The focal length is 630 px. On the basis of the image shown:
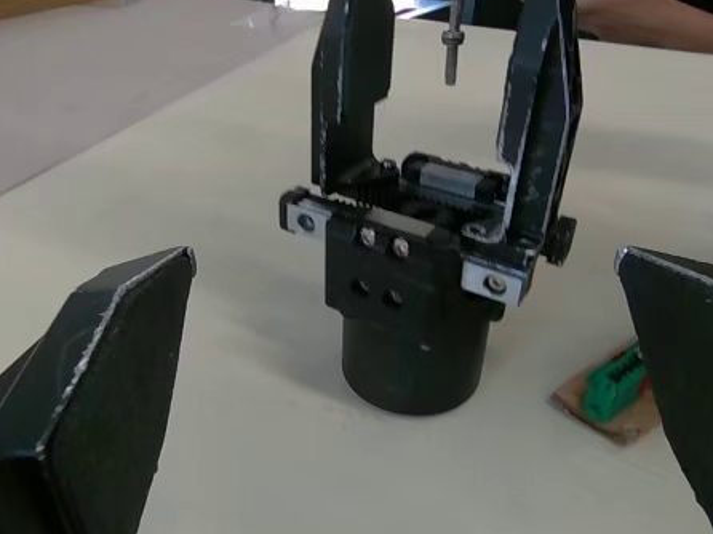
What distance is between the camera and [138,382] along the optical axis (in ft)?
0.259

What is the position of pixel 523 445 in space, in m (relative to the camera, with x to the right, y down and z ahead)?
(0.051, 0.054, 0.197)

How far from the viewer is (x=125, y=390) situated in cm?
7.5

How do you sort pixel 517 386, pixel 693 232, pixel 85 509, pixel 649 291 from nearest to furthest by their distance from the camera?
1. pixel 85 509
2. pixel 649 291
3. pixel 517 386
4. pixel 693 232

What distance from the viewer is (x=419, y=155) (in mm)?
208

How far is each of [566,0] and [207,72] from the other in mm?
382

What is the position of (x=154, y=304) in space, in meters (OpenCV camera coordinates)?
(-0.027, 0.005, 0.085)

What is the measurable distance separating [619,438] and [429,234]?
0.093 meters

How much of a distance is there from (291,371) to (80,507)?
6.02 inches

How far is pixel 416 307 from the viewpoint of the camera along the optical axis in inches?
6.86

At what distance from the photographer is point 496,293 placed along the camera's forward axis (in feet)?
0.548

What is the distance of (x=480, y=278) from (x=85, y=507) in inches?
4.73

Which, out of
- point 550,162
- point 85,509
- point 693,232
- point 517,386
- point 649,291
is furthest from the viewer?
point 693,232

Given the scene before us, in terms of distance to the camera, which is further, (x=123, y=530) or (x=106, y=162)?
(x=106, y=162)

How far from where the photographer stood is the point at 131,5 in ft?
2.241

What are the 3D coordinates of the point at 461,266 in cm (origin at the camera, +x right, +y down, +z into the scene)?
(2.8, -0.1, 16.8)

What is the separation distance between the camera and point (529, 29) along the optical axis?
13.9 cm

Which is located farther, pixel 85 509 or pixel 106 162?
pixel 106 162

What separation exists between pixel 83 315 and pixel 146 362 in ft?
0.038

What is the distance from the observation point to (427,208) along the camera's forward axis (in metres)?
0.194

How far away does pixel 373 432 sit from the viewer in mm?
197

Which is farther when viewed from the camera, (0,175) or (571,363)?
(0,175)

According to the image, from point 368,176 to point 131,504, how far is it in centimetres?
13.7
